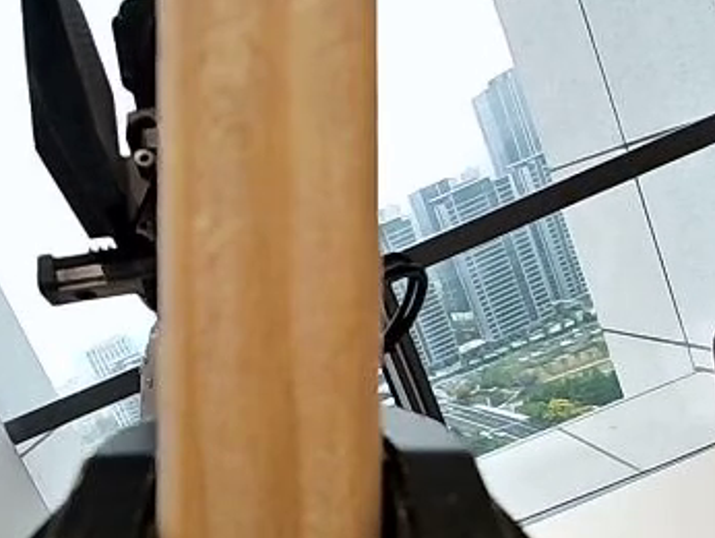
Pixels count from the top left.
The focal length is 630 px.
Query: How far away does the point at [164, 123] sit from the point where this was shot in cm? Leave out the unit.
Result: 7.1
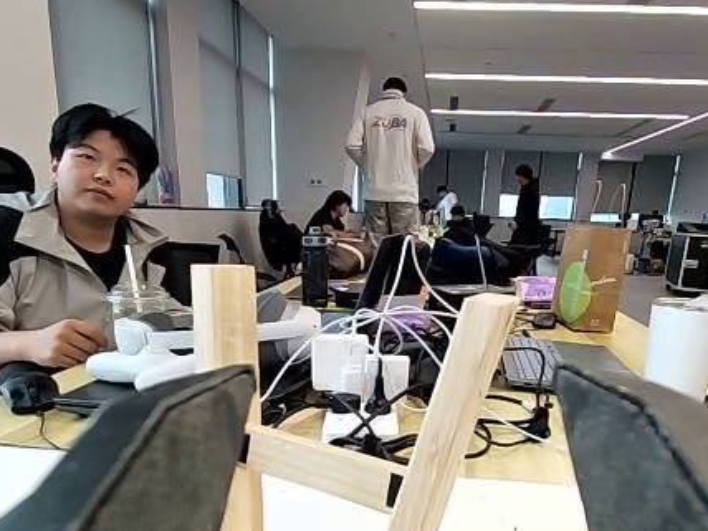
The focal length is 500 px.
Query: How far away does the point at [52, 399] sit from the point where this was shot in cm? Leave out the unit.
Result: 67.7
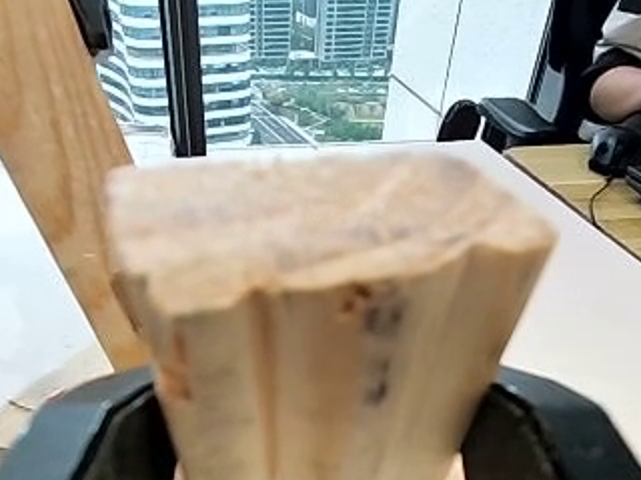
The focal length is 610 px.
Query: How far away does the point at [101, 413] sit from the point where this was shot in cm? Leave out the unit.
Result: 7.0
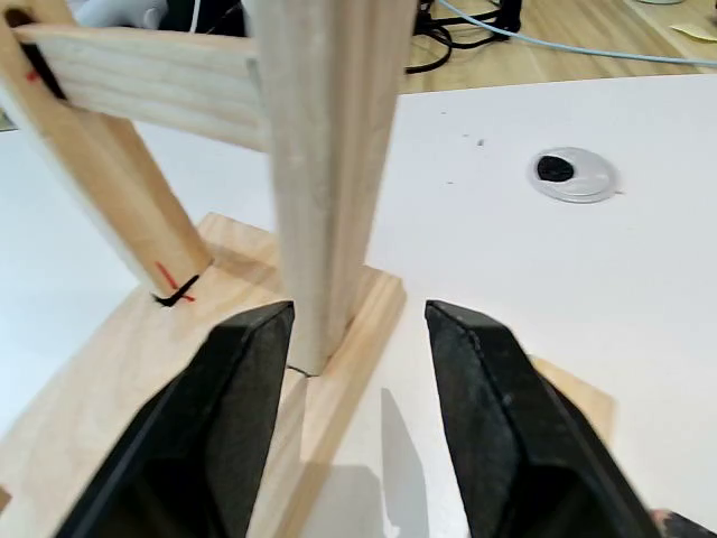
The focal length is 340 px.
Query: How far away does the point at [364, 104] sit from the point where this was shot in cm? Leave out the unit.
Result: 8.0
